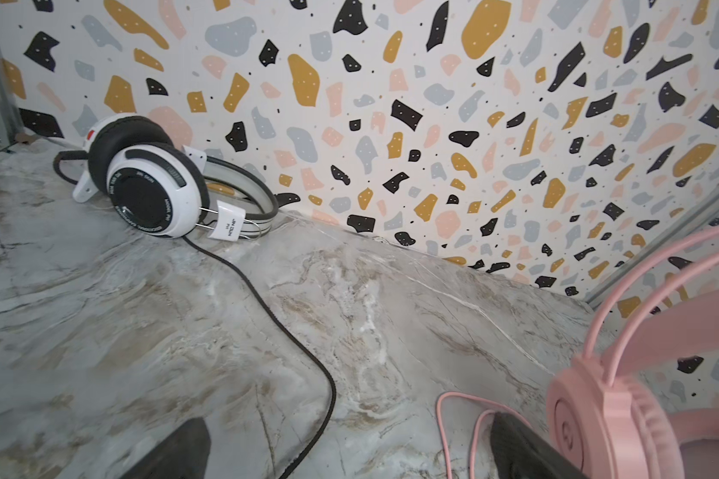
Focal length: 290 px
- Does nudging the white-and-black headphones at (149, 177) on its left side, as the camera sees it, move it farther or closer, relative to the pink headset?
= closer
- In the camera image, is it false that the pink headset isn't on the earcup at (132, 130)'s right?
= yes
- If the image is covered over from the bottom upward, is the pink headset hidden before the white-and-black headphones?
= yes
- With respect to the white-and-black headphones, does a leftward slide of the gripper in the camera image move it toward it or away from it?
= toward it
- If a flash went off at the camera, which object would its light reach last, the earcup or the pink headset?
= the earcup
- If the image were rotated by two quarter turns, would the earcup sit on the right or left?
= right
